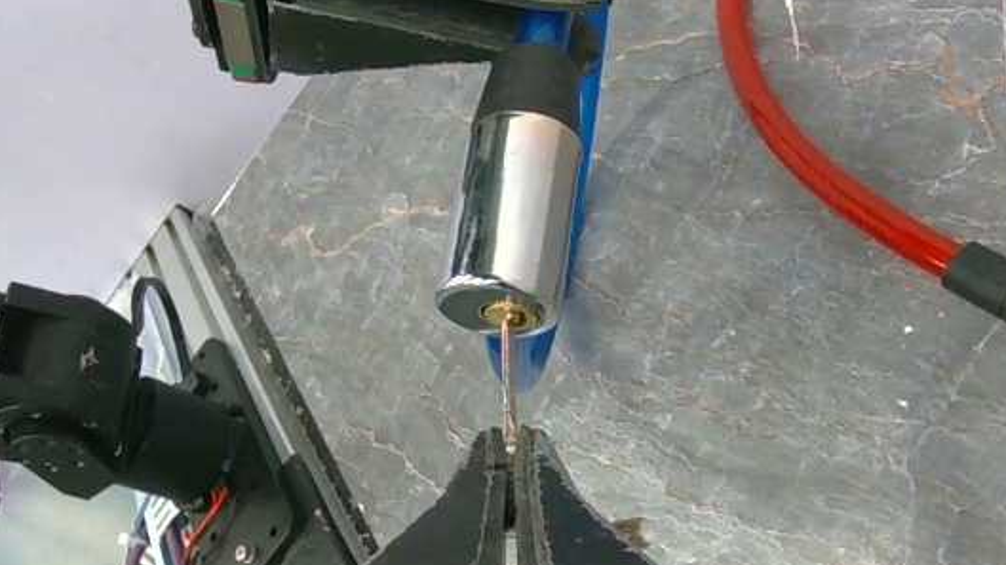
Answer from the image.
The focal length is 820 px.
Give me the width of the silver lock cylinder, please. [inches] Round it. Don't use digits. one inch
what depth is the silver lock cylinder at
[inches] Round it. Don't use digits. six inches
